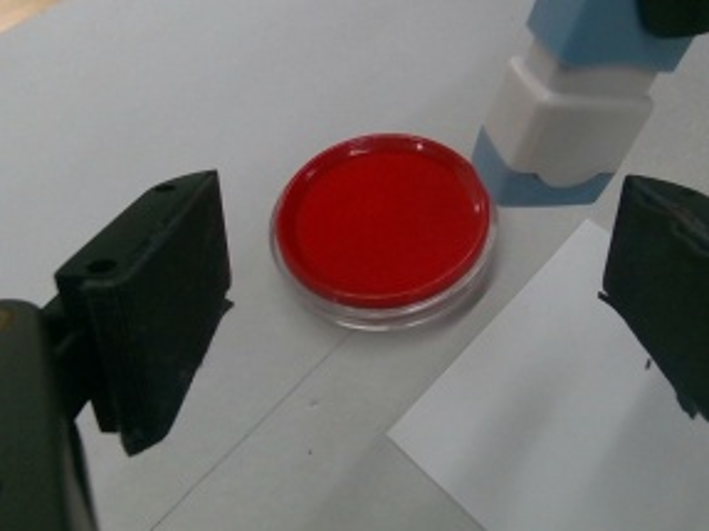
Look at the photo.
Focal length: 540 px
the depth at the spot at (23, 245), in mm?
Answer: It's roughly 224 mm from the lens.
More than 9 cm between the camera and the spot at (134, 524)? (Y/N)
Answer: Y.
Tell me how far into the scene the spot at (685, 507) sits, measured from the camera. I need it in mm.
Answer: It's about 137 mm away.
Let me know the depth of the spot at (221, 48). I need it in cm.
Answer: Somewhere near 28.5 cm.
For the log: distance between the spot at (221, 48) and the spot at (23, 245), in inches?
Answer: That's roughly 5.5 in.
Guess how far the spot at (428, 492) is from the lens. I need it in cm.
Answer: Roughly 14.9 cm.
